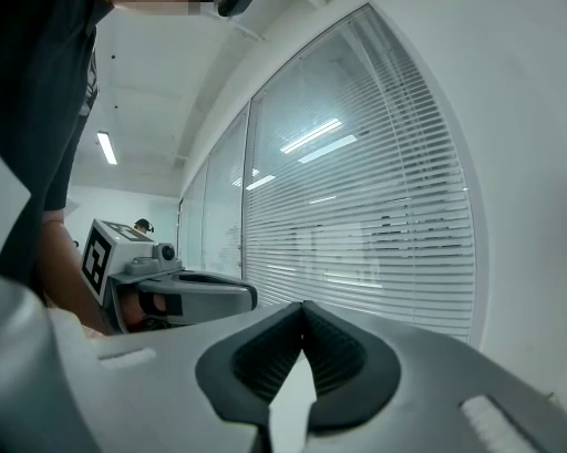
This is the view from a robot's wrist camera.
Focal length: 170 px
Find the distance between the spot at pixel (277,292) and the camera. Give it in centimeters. about 80.4 cm
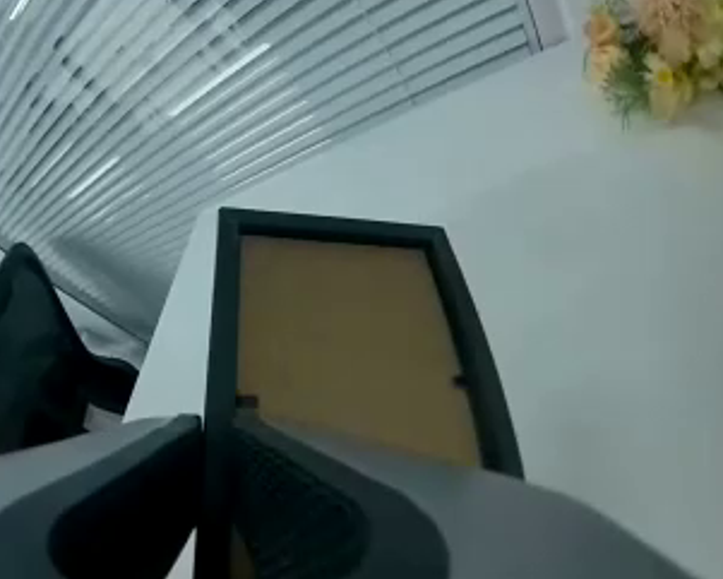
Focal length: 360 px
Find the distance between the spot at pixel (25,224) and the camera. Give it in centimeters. about 56.2 cm
